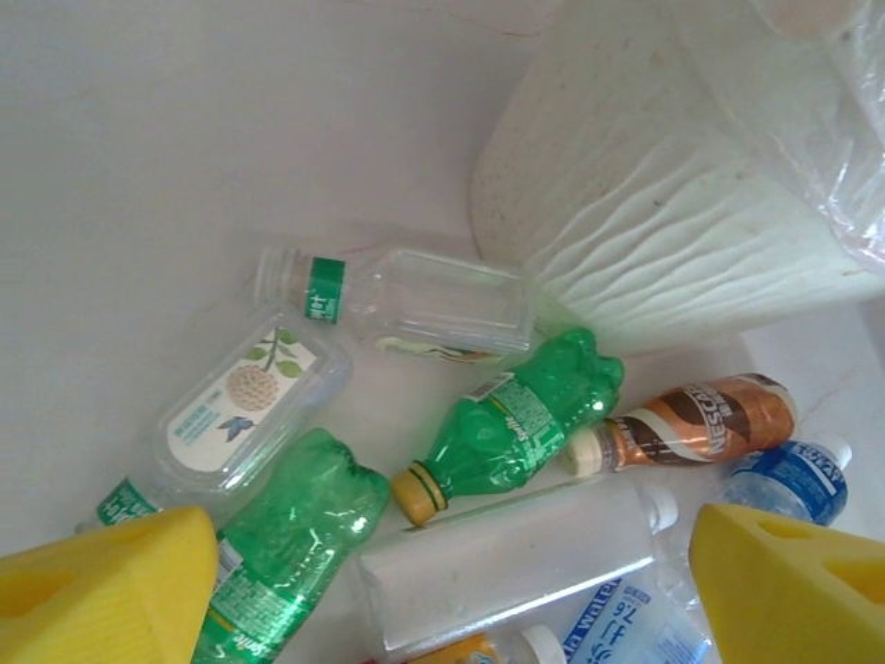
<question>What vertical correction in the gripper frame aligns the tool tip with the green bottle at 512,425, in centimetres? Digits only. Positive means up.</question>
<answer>-10.7</answer>
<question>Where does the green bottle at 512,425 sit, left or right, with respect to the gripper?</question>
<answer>right</answer>
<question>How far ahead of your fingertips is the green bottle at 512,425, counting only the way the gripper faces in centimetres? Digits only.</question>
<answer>18.2</answer>
